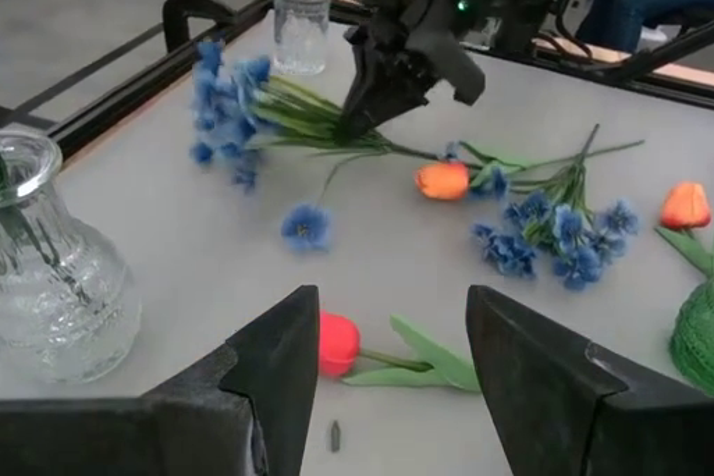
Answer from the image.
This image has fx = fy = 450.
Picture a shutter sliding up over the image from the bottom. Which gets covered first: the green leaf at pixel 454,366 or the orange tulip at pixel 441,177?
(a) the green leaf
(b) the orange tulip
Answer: a
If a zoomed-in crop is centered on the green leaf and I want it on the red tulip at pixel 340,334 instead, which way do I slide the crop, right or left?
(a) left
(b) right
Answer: a
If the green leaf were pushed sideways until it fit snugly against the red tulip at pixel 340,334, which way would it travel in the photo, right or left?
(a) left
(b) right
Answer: a
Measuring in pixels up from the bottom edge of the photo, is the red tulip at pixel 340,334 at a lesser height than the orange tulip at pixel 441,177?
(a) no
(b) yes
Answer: b
